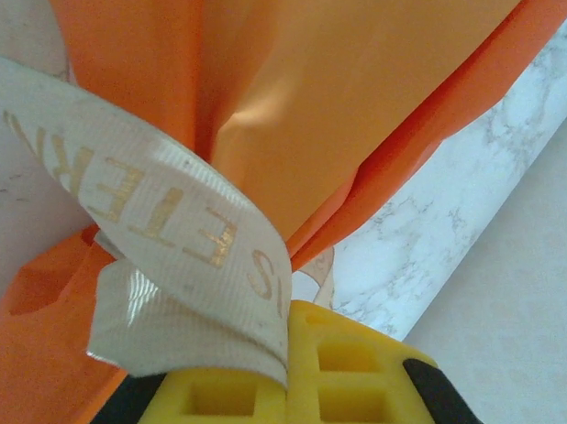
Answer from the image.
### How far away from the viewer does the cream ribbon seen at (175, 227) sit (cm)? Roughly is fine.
6

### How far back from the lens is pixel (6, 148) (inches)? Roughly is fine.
4

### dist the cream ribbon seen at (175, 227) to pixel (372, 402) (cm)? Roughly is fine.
4

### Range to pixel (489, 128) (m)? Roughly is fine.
0.34

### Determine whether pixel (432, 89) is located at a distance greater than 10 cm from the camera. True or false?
False.

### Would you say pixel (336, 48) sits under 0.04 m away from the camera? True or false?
False.

